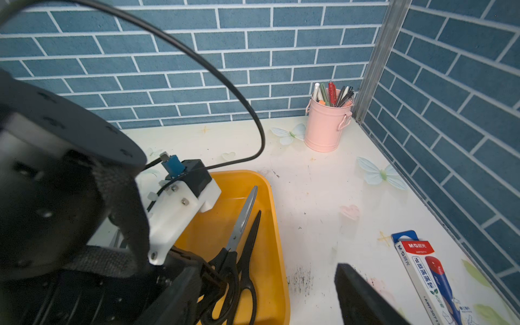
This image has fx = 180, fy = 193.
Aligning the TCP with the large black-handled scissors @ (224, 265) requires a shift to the left.
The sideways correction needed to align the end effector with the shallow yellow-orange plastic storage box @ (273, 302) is 15 mm right.
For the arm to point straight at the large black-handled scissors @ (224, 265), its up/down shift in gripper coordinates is 117 mm down.
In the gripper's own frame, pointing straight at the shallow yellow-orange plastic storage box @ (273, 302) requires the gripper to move down.
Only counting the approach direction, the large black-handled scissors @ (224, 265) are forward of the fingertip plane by 91 mm.
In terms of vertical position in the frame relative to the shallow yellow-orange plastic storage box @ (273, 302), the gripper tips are further up.
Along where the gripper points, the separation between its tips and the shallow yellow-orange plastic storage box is 88 mm.
